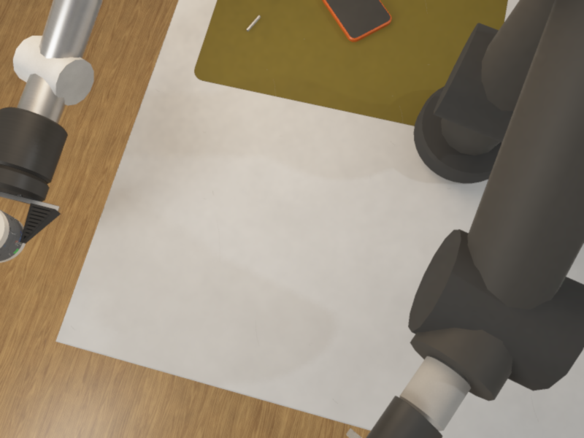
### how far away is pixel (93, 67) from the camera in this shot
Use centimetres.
147.0

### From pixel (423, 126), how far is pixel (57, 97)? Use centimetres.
45.9

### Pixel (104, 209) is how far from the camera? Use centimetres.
61.6

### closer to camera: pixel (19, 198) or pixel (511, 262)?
pixel (511, 262)

